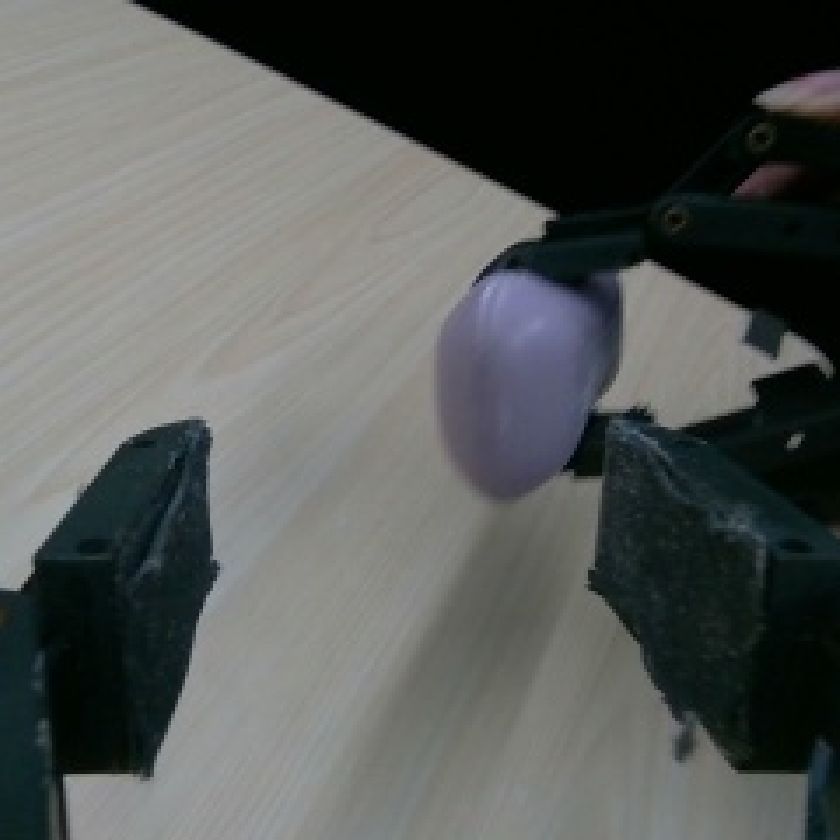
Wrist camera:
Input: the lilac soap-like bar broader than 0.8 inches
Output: yes
